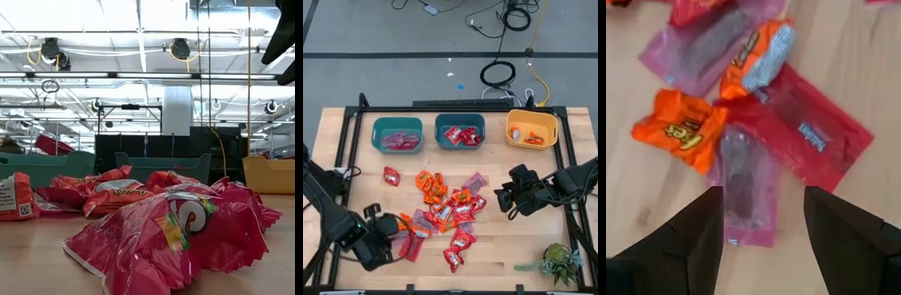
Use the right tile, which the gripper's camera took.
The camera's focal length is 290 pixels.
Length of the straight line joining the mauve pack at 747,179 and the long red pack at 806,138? 55 mm
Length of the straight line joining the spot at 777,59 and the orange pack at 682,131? 86 mm
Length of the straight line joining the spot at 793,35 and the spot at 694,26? 75 mm
